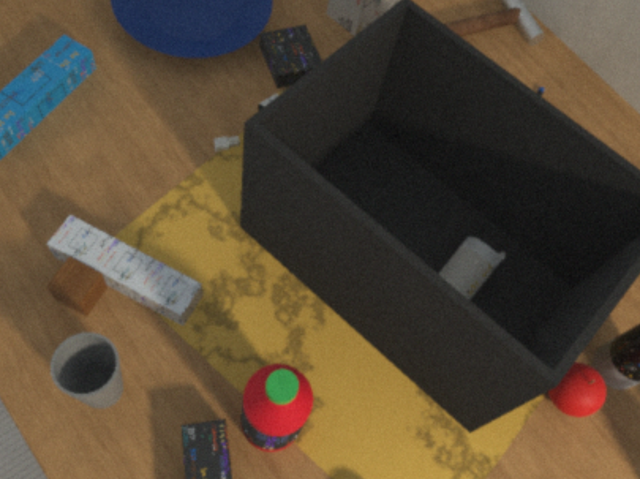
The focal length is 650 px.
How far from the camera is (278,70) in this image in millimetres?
925

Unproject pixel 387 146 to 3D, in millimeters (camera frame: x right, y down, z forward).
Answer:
(96, -131, 922)

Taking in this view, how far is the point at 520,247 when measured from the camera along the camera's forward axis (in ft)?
2.870

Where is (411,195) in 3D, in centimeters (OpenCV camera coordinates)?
(12.5, -6.0, 89.0)

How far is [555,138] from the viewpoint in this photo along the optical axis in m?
0.718

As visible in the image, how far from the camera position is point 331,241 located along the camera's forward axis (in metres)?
0.679

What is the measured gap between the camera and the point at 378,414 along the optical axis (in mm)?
748

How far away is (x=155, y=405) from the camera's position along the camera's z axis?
0.720 metres

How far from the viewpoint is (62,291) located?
0.722 metres

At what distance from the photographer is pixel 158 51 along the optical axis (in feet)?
3.014

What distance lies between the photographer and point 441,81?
30.81 inches

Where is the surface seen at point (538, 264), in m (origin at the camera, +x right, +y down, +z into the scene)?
(0.291, 0.034, 0.866)
